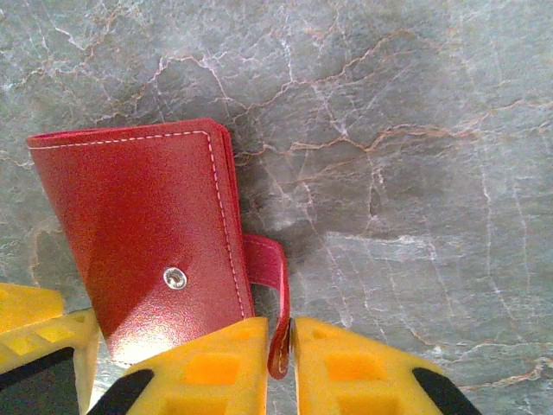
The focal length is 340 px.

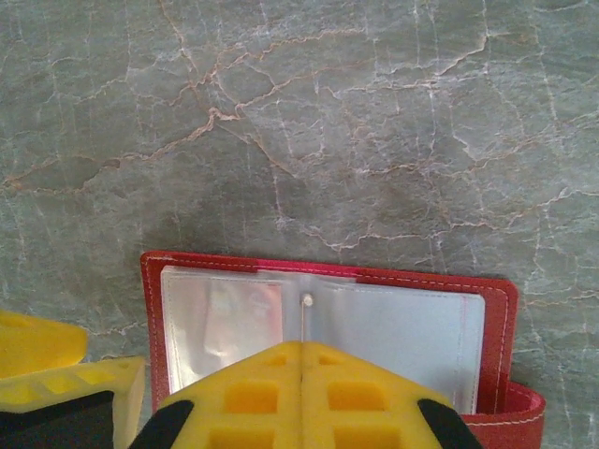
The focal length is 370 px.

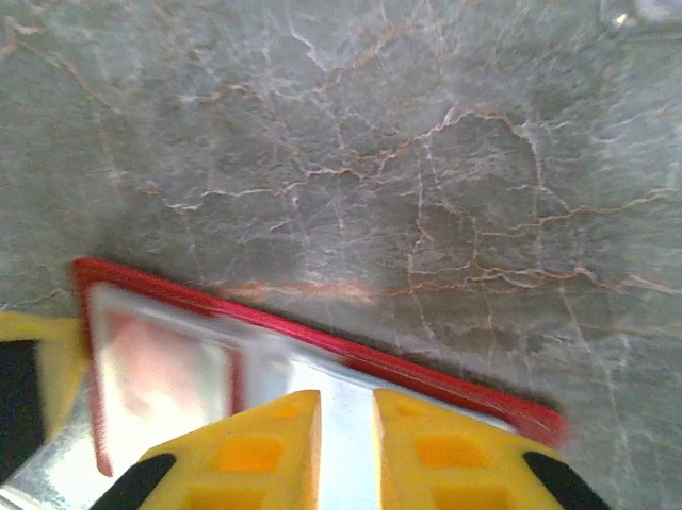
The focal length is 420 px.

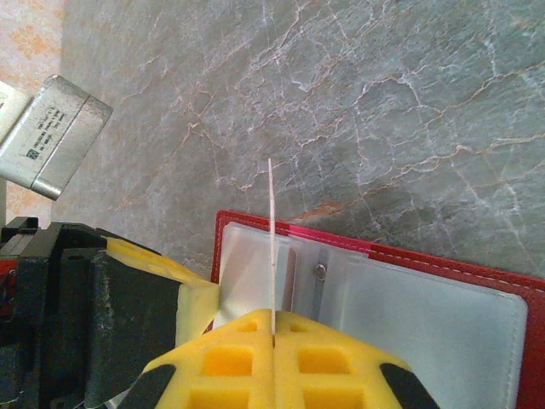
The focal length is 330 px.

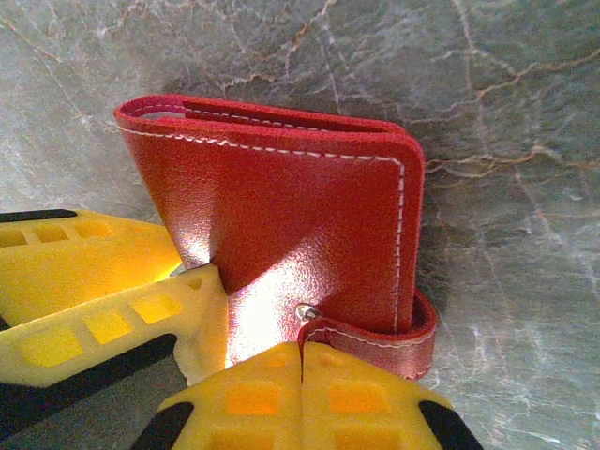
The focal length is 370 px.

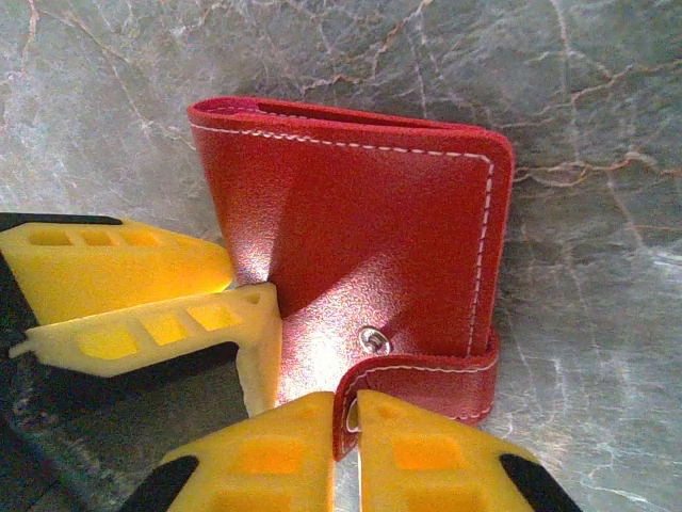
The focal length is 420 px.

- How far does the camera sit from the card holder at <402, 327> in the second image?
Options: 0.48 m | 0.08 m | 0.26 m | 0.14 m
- 0.14 m
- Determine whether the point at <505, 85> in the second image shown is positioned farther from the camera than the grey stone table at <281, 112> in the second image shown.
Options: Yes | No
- No
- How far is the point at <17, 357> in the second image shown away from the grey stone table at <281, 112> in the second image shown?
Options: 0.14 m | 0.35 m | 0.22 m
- 0.14 m
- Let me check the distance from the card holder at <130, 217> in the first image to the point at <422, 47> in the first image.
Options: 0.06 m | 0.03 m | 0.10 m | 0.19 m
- 0.10 m
